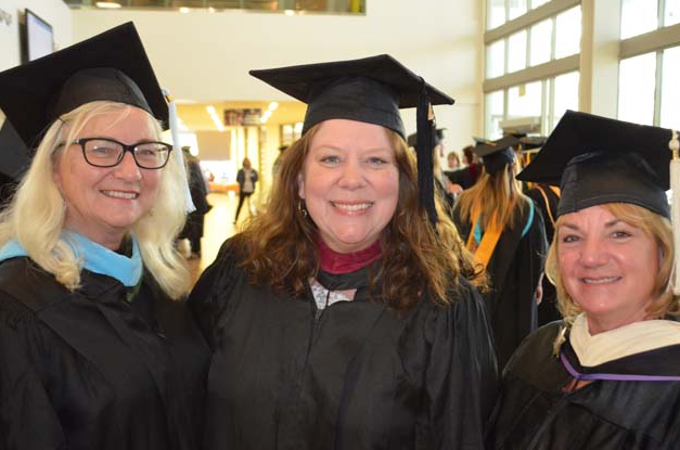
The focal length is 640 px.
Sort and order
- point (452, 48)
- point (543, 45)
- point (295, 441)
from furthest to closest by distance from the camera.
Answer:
1. point (452, 48)
2. point (543, 45)
3. point (295, 441)

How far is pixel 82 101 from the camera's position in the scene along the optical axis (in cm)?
181

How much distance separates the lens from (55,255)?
1.69 meters

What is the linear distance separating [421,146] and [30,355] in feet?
3.95

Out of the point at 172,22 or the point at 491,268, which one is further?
the point at 172,22

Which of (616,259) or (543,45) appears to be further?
(543,45)

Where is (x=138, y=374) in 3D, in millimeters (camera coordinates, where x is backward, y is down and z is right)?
(-1670, 389, -524)

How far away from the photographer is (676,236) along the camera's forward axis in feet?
5.43

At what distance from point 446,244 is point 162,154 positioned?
3.00ft

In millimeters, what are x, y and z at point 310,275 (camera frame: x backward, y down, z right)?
(-1961, 156, -89)

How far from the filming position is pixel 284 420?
178cm

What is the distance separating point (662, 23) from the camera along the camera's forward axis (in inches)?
375

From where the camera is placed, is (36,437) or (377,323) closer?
(36,437)

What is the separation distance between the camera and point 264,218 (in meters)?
2.14

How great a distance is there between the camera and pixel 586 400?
1595 millimetres

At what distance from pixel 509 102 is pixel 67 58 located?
47.7 feet

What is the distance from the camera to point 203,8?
15.5 m

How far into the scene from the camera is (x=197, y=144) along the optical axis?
99.9ft

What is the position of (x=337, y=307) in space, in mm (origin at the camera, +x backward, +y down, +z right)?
(-1868, 240, -6)

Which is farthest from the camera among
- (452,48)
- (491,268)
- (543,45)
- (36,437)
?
(452,48)

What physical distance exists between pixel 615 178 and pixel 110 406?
145 cm

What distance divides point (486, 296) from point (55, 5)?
11927 mm

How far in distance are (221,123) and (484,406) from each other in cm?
2599
